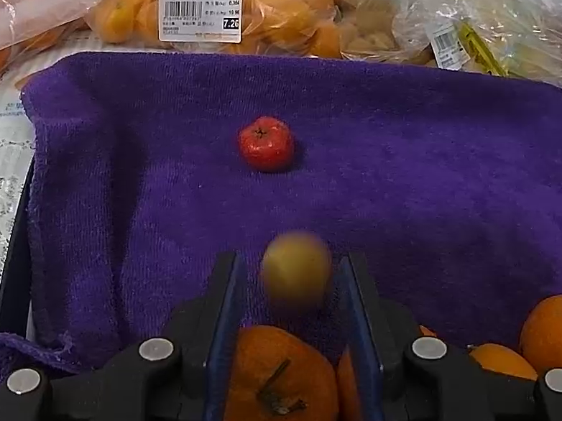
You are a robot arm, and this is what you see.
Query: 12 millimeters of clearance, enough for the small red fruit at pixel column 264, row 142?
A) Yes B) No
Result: B
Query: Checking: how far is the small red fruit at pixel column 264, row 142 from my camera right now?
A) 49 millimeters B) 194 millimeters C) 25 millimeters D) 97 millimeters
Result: B
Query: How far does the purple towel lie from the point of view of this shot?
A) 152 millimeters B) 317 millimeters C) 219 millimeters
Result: C
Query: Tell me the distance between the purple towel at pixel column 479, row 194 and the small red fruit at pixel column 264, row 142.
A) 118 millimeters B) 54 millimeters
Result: A
